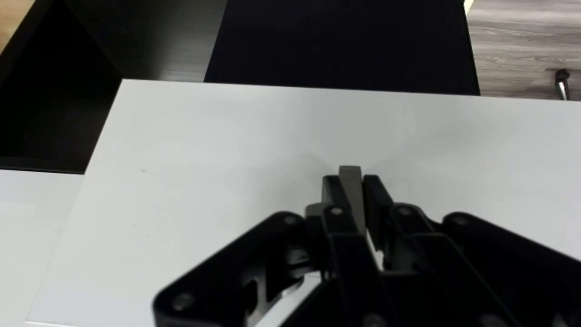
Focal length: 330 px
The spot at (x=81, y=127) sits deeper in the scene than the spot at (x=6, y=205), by 25.6 cm.
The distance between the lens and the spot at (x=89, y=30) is 68.9 cm.
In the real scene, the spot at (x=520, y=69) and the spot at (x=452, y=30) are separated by 188.8 cm, point to point.
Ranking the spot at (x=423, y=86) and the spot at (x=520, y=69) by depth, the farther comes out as the spot at (x=520, y=69).
